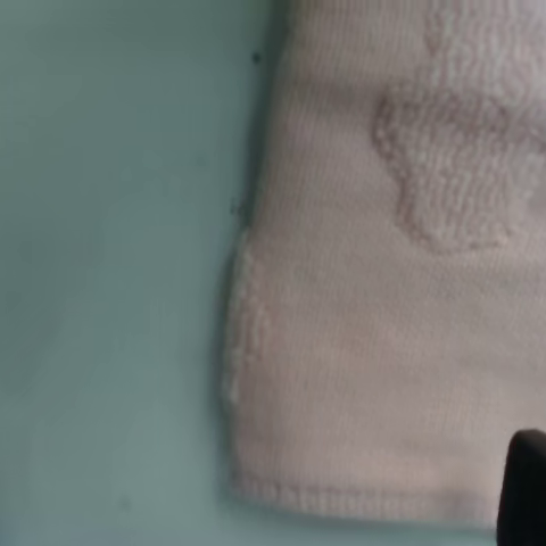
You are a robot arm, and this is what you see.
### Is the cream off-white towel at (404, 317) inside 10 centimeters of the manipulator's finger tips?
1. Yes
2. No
1

